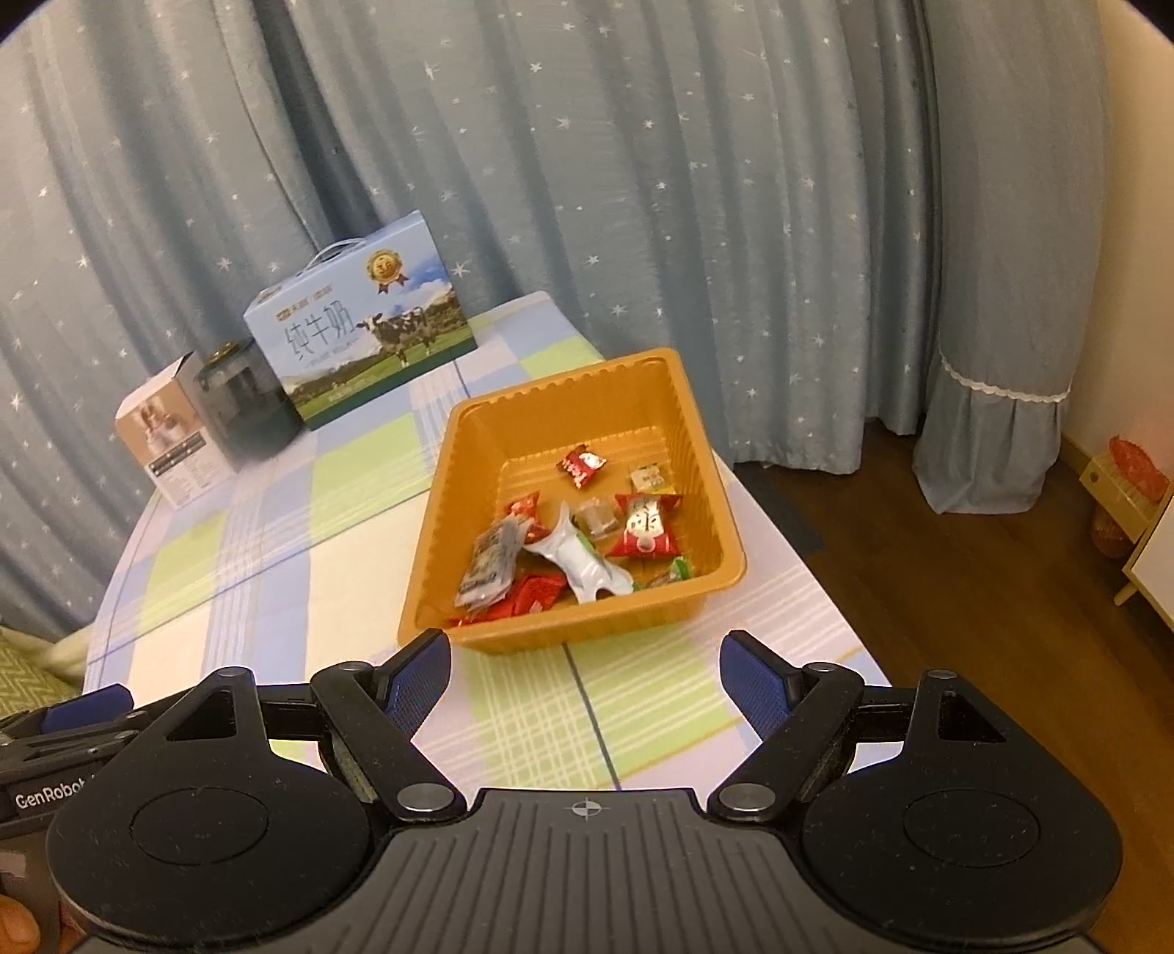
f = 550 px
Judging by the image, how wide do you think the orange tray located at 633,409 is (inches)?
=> 8 inches wide.
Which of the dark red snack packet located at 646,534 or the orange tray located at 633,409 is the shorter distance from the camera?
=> Looks like the dark red snack packet.
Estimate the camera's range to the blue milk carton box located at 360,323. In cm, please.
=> It's 66 centimeters away.
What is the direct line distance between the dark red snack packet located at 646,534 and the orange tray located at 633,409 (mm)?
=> Roughly 160 millimeters.
